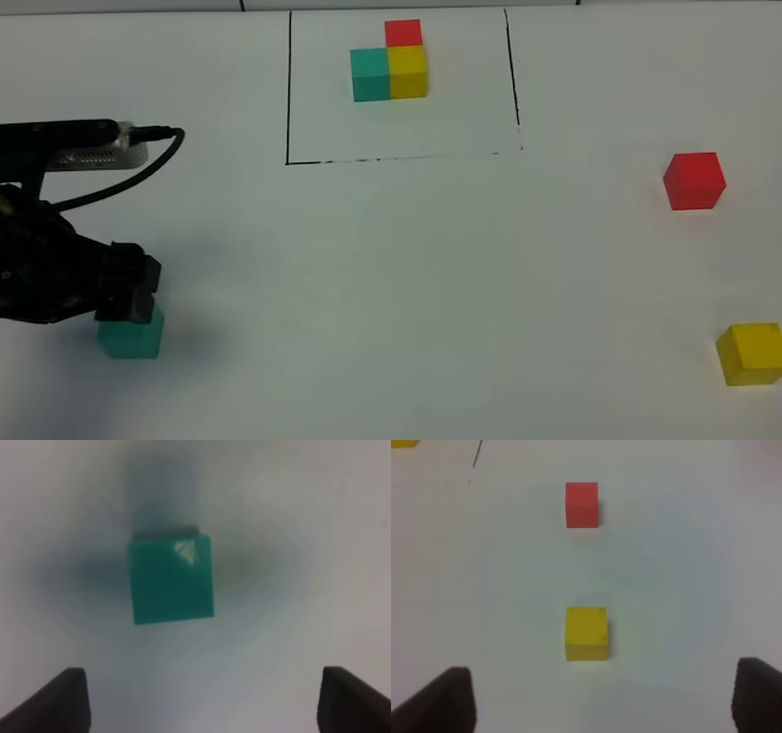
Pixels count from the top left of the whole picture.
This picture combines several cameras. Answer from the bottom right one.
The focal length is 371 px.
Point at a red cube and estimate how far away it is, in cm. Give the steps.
Pixel: (582, 503)
Endpoints: (582, 483), (582, 527)
Size in pixels = 527 - 483 = 44 px
True size ≈ 5.4 cm
Distance = focal length * true size / size in pixels = 371 * 5.4 / 44 = 45.5 cm
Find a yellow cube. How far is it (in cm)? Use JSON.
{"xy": [585, 633], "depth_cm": 34.6}
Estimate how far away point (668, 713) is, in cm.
34.2
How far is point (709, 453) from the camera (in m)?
0.572
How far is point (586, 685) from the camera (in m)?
0.356
